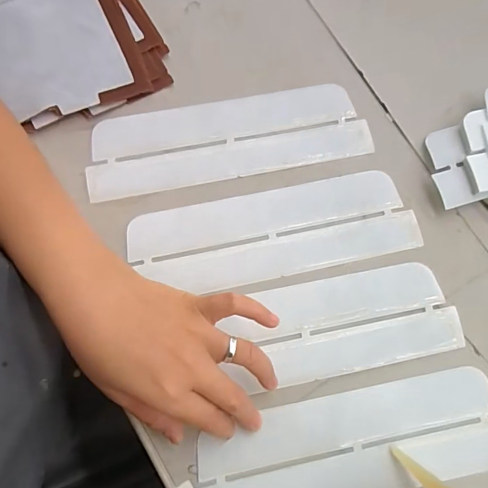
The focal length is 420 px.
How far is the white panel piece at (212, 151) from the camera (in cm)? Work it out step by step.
Edge pixels: (86, 172), (366, 122)
Physical size ~ 23.1 cm
Size in pixels = sqrt((366 - 86)**2 + (172 - 122)**2) = 284 px
Depth = focal length * physical size / size in pixels = 420 * 23.1 / 284 = 34.2 cm
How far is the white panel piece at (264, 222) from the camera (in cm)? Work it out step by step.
Edge pixels: (126, 243), (394, 185)
Physical size ~ 21.0 cm
Size in pixels = sqrt((394 - 126)**2 + (243 - 185)**2) = 274 px
Depth = focal length * physical size / size in pixels = 420 * 21.0 / 274 = 32.2 cm
